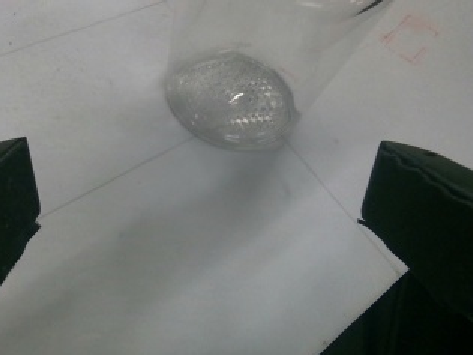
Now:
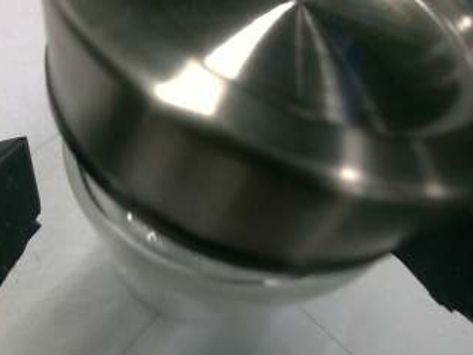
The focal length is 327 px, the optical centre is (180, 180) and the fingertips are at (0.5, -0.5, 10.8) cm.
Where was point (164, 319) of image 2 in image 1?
[199, 141]
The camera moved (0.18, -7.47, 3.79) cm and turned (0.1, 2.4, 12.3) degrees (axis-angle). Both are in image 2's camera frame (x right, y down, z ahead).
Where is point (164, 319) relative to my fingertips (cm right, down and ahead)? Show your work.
In image 1: (199, 141)
Lens distortion: small
With the camera's turn undone = (199, 141) rotated by (-0.1, -2.4, -12.3) degrees = (177, 140)
Shift in y = 140 - 319 = -179 px
Pixels from centre = 140 - 180 = -40 px
Depth = (focal length × move down - pixels from centre × move ahead) / shift = (327 × (-7.47) - (-40) × 3.79) / (-179) = (-2442.69 - (-151.6)) / (-179) = -2291.09 / (-179) = 12.8 cm
Right of the camera = (x - centre x) × depth / focal length = (164 - 180) × 12.8 / 327 = -0.6 cm
Down from the camera = (y - centre y) × depth / focal length = (319 - 180) × 12.8 / 327 = 5.4 cm
Offset = (right, down, depth) - fingertips = (-0.6, 5.4, 12.8) - (0.5, -0.5, 10.8) = (-1.1, 5.9, 2.0) cm
Between the fingers? no
